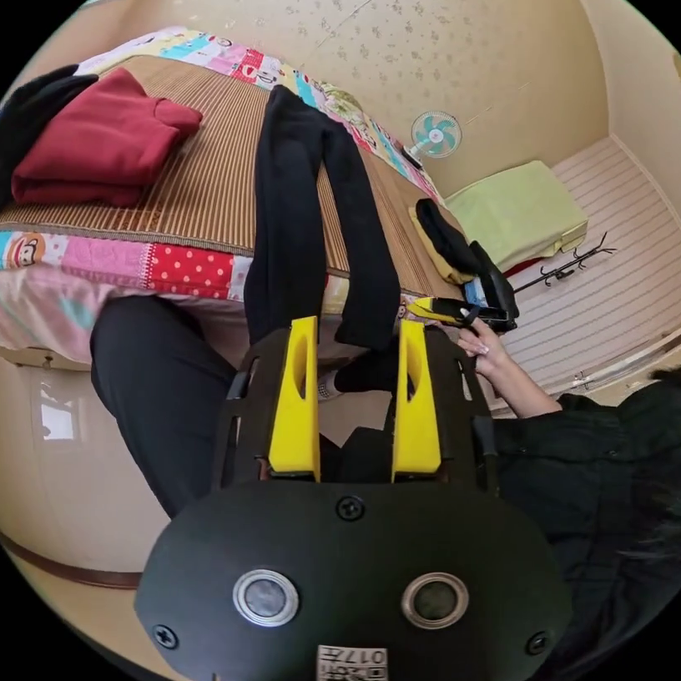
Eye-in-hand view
Need the farther of the spot at x=237, y=323 and the spot at x=219, y=268 from the camera. Answer in a sentence.
Answer: Checking the spot at x=237, y=323 against the spot at x=219, y=268, the farther from the camera turns out to be the spot at x=237, y=323.
What's the z-distance of the spot at x=468, y=151 from the camera? A rough figure will do. Answer in a sentence.
Answer: The estimated depth of the spot at x=468, y=151 from the camera is 1520 millimetres.
How far away does the spot at x=292, y=138 sit from the point where this was shot? A rough figure will do. Answer in a sentence.
Answer: From the lens, the spot at x=292, y=138 is about 545 millimetres away.
Is the spot at x=282, y=128 or is the spot at x=375, y=137 the farther one from the camera? Answer in a sentence.
Answer: Comparing the spot at x=282, y=128 with the spot at x=375, y=137, the object at greater depth is the spot at x=375, y=137.
How much is the distance from the spot at x=468, y=151 to the spot at x=375, y=137? A rough figure will do. Answer in a sentence.
Answer: The actual distance between the spot at x=468, y=151 and the spot at x=375, y=137 is close to 1168 millimetres.
